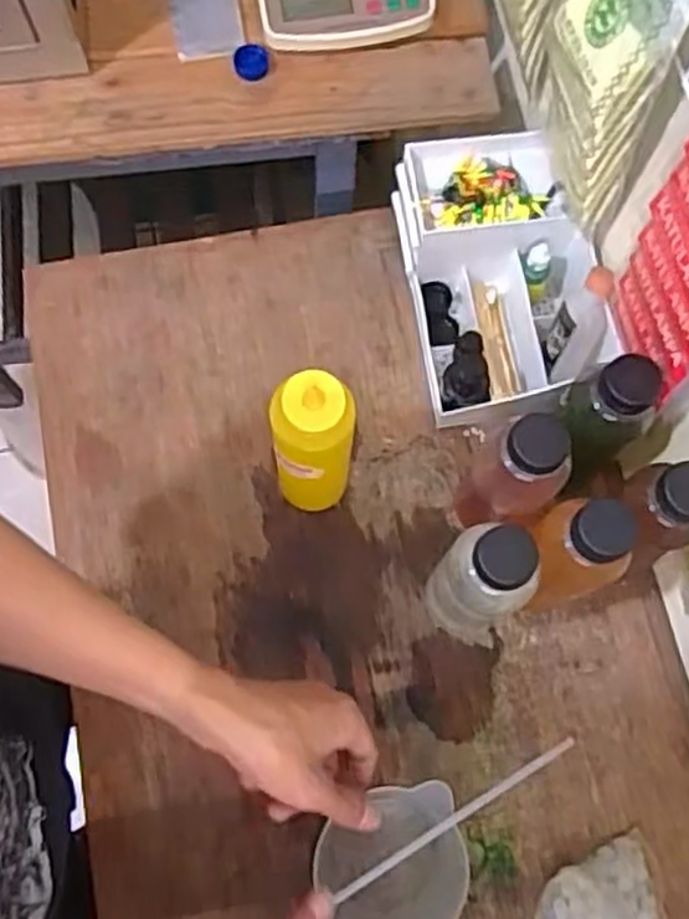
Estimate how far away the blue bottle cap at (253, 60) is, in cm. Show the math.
Endpoints: (251, 43), (251, 82)
Actual size ~ 3.6 cm
Size in pixels = 82 - 43 = 39 px
Focal length ~ 850 px
Distance from the camera = focal length * actual size / size in pixels = 850 * 3.6 / 39 = 78.5 cm
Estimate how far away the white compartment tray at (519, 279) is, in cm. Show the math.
Endpoints: (474, 136), (528, 412)
Actual size ~ 25.2 cm
Size in pixels = sqrt((528 - 474)**2 + (412 - 136)**2) = 281 px
Distance from the camera = focal length * actual size / size in pixels = 850 * 25.2 / 281 = 76.2 cm
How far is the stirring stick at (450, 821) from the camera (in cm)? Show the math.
Endpoints: (330, 903), (574, 741)
Actual size ~ 20.0 cm
Size in pixels = sqrt((574 - 330)**2 + (903 - 741)**2) = 293 px
Distance from the camera = focal length * actual size / size in pixels = 850 * 20.0 / 293 = 58.0 cm
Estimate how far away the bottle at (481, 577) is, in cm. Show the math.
Endpoints: (522, 526), (443, 631)
Actual size ~ 9.7 cm
Size in pixels = sqrt((522 - 443)**2 + (631 - 526)**2) = 131 px
Distance from the camera = focal length * actual size / size in pixels = 850 * 9.7 / 131 = 62.9 cm
